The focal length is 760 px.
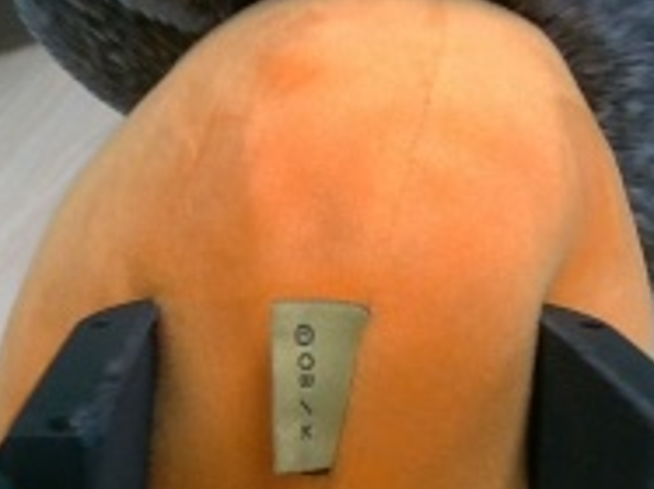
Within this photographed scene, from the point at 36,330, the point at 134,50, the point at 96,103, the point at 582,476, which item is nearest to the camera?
the point at 582,476

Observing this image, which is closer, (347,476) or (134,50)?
(347,476)

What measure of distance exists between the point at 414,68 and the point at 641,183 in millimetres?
66

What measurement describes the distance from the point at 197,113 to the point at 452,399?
4.7 centimetres

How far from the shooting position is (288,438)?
3.32 inches

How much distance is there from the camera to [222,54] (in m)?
0.100

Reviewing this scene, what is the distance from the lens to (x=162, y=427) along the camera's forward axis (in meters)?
0.089

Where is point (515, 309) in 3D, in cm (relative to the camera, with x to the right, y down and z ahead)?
(2.1, 0.8, 8.8)

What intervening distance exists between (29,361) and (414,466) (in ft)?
0.181

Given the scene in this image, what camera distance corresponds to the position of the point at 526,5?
0.131 m

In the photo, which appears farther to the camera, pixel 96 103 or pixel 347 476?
pixel 96 103

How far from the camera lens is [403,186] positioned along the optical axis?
3.51 inches

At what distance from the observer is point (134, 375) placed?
0.262 feet

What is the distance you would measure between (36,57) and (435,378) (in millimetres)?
275

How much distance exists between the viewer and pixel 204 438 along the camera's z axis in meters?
0.087

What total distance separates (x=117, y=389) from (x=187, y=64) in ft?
0.161

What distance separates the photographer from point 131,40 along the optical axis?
146 mm

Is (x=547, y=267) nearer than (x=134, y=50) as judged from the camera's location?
Yes

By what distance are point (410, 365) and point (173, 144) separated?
4.1cm

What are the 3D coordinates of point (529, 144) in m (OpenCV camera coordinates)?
(0.024, -0.012, 0.094)

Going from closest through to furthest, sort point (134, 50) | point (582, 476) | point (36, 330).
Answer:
point (582, 476)
point (36, 330)
point (134, 50)

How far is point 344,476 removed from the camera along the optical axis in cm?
8.4

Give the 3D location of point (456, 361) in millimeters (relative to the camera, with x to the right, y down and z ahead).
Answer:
(14, 13, 85)
